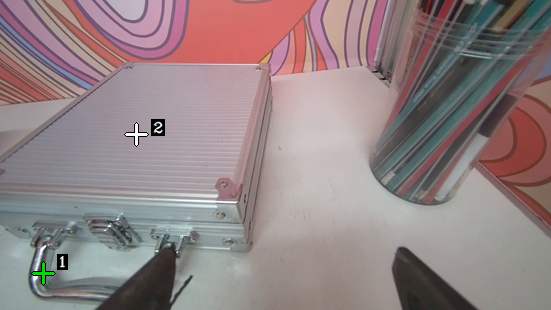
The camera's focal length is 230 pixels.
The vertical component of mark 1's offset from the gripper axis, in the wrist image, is 76 mm down.
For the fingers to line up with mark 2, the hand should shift 138 mm to the left.
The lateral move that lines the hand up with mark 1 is 179 mm to the left.
